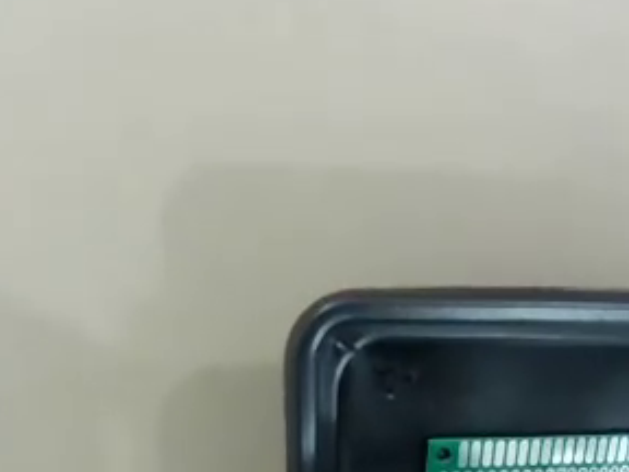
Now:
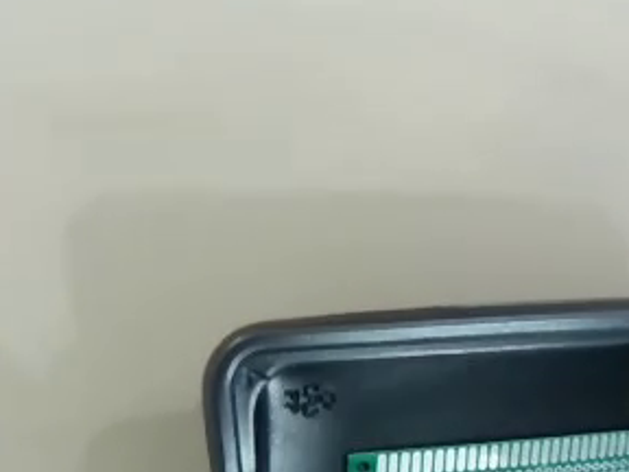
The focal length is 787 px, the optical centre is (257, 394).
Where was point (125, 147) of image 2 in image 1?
[149, 1]
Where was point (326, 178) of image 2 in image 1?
[372, 48]
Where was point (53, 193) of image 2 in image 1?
[66, 47]
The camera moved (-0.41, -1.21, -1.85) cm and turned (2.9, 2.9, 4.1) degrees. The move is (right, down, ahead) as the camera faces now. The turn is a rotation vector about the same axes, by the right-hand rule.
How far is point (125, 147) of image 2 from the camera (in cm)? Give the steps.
Same point in image 1: (149, 1)
Lens distortion: too large to triangulate
Estimated depth ≈ 14.1 cm
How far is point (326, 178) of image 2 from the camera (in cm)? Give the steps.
Same point in image 1: (372, 48)
Lens distortion: too large to triangulate
Estimated depth ≈ 14.7 cm
